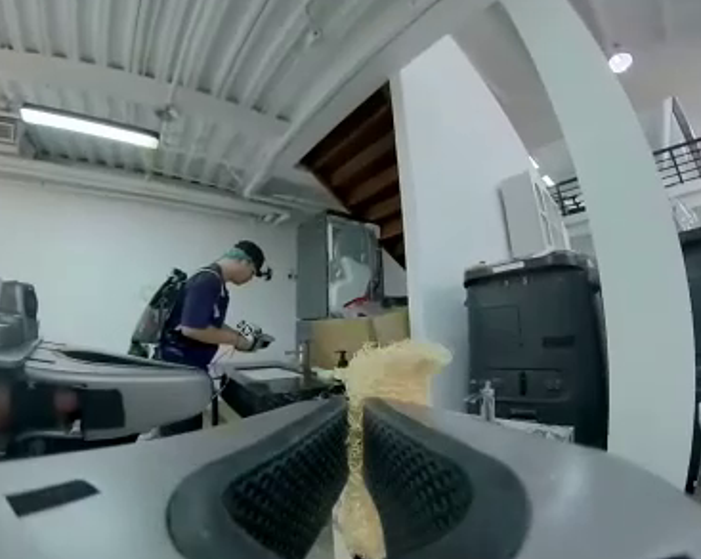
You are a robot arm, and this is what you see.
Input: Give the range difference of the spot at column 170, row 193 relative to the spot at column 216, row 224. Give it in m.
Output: -0.52 m
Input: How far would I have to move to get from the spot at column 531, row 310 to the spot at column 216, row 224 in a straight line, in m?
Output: 3.92 m
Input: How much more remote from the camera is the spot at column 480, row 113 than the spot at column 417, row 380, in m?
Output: 2.42 m
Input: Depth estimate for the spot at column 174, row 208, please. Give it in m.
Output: 3.50 m
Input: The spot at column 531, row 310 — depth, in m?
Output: 1.06 m
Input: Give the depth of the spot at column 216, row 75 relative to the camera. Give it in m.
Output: 1.95 m
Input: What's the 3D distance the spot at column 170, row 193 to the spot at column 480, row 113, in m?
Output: 3.83 m
